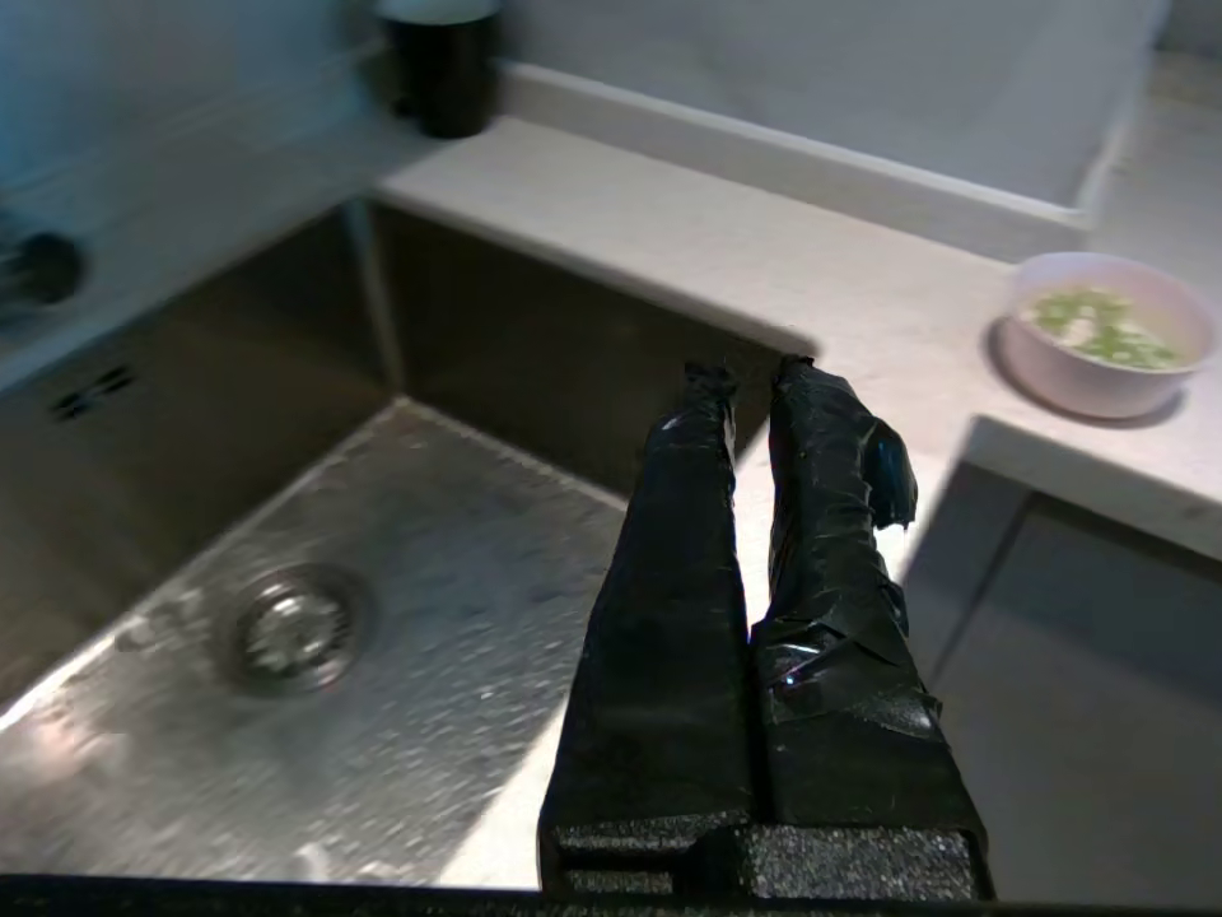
**Would turning the camera to the right make the bowl at <1087, 386> drift toward the edge of the frame?
a: no
b: yes**
a: no

**If you tore the picture into two strips with a vertical tear separating the chrome faucet at <24, 265> from the round drain at <295, 632>, which strip would the round drain at <295, 632> be on, the left or right strip?
a: left
b: right**
b: right

**To slide the chrome faucet at <24, 265> toward the round drain at <295, 632>, which way should I push it, right or left, from the camera's view?
a: left
b: right**
b: right

